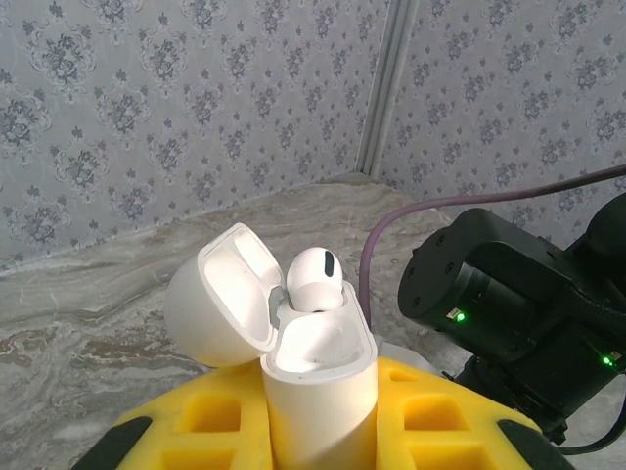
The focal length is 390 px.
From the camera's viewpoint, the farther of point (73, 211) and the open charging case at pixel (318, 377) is point (73, 211).
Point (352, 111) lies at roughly 82.4 centimeters from the camera.
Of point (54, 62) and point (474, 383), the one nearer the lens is point (474, 383).
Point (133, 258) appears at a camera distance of 50.1 centimeters.
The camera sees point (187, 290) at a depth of 6.3 centimeters.
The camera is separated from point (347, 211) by 70.7 centimeters.
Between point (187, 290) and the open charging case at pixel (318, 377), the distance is 2.6 centimeters.
